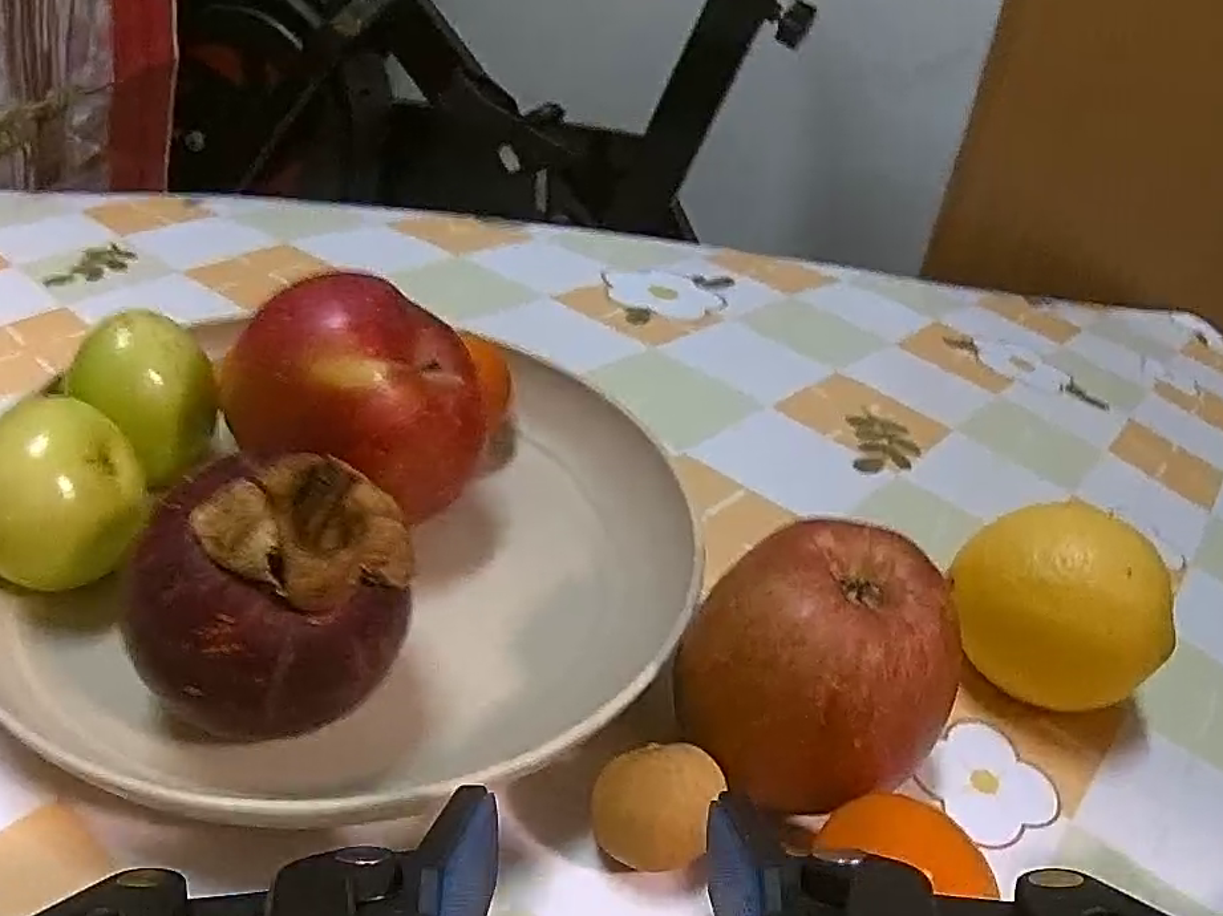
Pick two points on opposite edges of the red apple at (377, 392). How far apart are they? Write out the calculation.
Physical size ≈ 6.4 cm
Endpoints: (242, 335), (484, 437)
Apparent size = √((484 − 242)² + (437 − 335)²) = 263 px
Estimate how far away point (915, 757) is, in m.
0.199
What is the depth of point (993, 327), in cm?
47.8
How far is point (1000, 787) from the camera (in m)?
0.232
